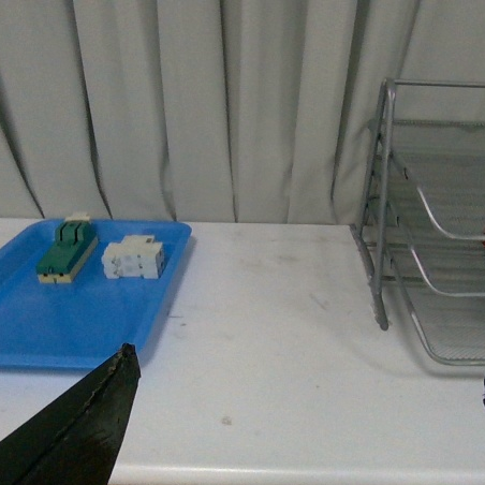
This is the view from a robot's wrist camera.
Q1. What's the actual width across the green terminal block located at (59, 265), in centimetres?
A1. 5.4 centimetres

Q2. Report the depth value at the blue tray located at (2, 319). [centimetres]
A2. 52.9 centimetres

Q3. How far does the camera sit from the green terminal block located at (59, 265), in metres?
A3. 0.594 metres

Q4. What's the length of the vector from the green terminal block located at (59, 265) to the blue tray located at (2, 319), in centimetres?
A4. 10.1 centimetres

